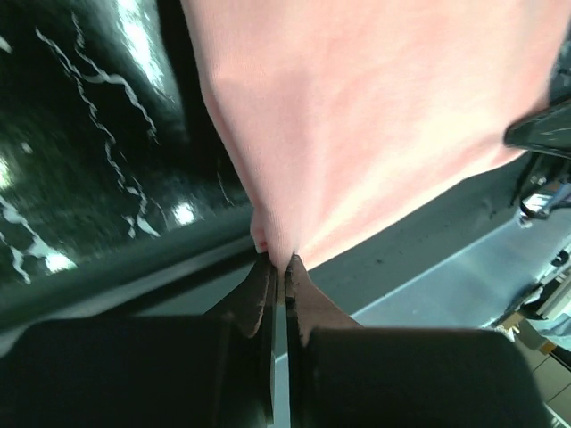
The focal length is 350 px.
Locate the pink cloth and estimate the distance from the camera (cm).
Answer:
[357, 117], 15.4 cm

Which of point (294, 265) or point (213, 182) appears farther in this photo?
point (213, 182)

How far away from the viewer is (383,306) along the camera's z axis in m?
0.341

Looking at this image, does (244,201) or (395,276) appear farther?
(395,276)

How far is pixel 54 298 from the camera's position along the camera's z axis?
0.468 ft

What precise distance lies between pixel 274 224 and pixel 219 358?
0.103 meters

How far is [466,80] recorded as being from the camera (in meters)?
0.181

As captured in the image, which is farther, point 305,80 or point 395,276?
point 395,276

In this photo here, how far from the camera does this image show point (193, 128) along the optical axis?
0.133 meters

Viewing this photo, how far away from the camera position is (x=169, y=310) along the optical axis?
0.604 ft

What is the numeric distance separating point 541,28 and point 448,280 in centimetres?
28.7

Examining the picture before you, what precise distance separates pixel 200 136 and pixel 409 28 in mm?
99

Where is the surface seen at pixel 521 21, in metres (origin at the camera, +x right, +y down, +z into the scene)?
(0.125, -0.104, 0.183)

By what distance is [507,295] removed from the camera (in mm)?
698

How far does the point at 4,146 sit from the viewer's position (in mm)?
104

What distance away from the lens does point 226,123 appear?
0.122 meters

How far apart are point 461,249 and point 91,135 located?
36.9 centimetres

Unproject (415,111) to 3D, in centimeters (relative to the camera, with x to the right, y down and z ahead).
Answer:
(6.3, -5.3, 17.1)
